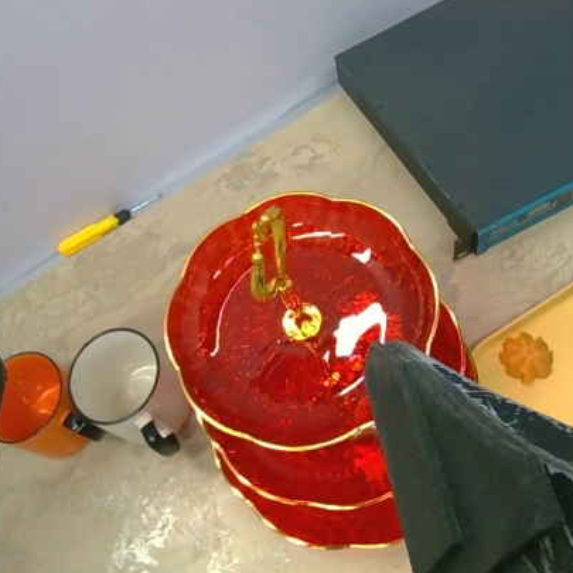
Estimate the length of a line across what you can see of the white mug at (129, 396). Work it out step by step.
True size: about 8.5 cm
Opposite edges: (114, 433), (152, 343)
Size in pixels = sqrt((152 - 114)^2 + (433 - 343)^2) = 98 px
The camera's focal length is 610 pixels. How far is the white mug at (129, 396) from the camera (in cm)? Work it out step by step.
Distance = focal length * true size / size in pixels = 610 * 8.5 / 98 = 52.9 cm
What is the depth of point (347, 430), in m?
0.313
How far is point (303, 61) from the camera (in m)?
0.733
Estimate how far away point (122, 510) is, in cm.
57.2
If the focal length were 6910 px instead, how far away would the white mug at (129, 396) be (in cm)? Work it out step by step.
Distance = focal length * true size / size in pixels = 6910 * 8.5 / 98 = 599.3 cm
